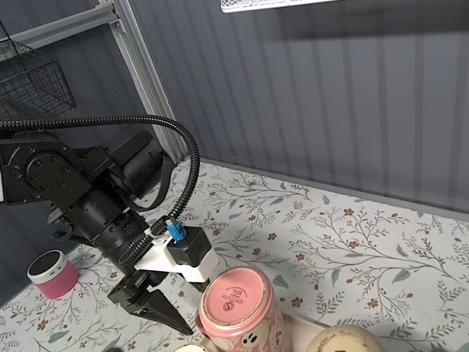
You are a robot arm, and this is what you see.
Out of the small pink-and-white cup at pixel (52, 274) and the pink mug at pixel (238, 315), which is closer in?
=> The pink mug is nearer the lens.
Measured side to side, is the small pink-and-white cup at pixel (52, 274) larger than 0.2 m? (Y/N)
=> N
